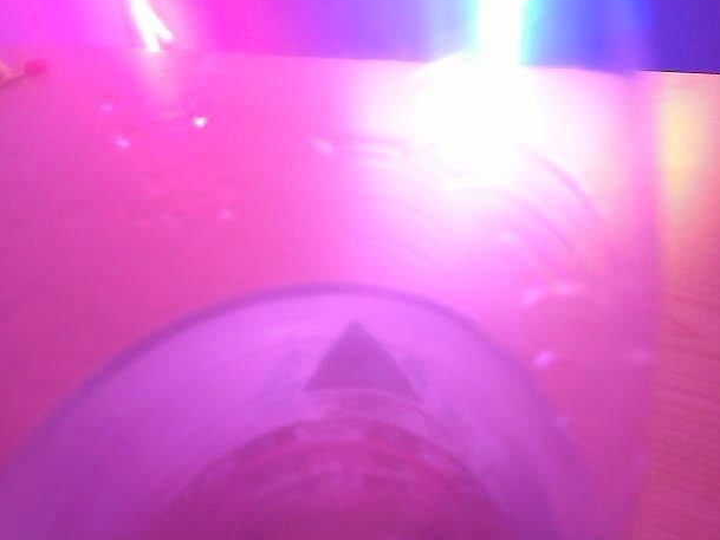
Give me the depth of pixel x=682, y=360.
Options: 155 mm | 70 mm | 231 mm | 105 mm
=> 231 mm
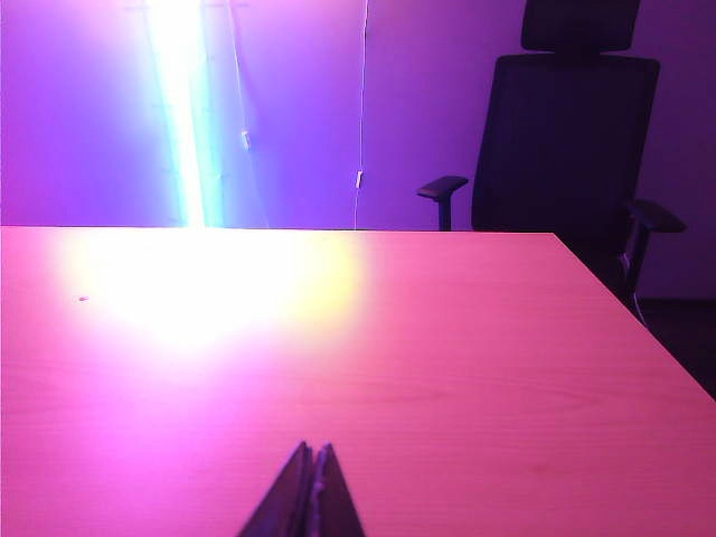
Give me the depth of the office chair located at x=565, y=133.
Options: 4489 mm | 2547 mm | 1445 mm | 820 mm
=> 1445 mm
